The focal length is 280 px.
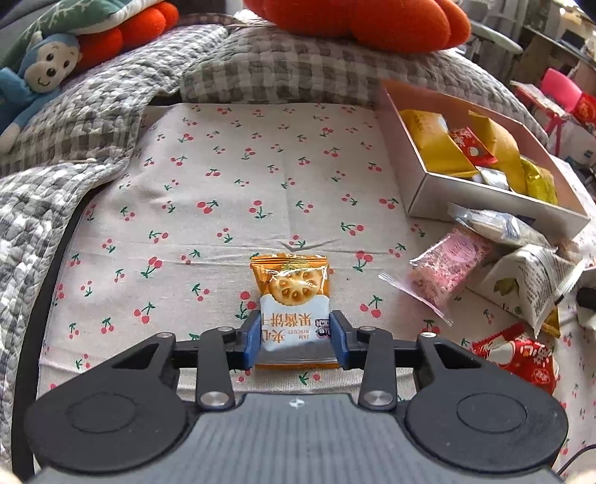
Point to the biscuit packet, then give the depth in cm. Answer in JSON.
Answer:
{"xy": [292, 298], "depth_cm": 14.7}

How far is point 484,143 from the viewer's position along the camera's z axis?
247 millimetres

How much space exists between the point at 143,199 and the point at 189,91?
0.18m

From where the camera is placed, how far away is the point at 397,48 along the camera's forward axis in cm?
27.3

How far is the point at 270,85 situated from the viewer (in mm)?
293

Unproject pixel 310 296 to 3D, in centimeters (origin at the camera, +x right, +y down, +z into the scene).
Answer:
(0.8, 2.4, 14.7)

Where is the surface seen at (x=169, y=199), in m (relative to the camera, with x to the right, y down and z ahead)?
(-0.109, -0.046, 0.219)

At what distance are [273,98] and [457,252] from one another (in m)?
0.27

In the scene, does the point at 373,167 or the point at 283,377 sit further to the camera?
the point at 373,167

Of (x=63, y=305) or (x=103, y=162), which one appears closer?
(x=63, y=305)

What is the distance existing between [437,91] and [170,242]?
15.18 inches

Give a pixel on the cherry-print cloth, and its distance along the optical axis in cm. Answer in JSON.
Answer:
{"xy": [231, 174], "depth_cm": 24.1}

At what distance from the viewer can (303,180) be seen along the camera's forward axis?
23.7 centimetres

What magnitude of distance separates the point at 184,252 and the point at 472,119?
14.10 inches

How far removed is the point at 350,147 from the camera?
0.867 feet

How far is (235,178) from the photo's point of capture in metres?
0.24

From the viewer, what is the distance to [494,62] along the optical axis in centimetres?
126.9

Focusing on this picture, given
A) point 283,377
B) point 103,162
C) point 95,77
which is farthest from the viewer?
point 95,77

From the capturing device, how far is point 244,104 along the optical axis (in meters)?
0.31
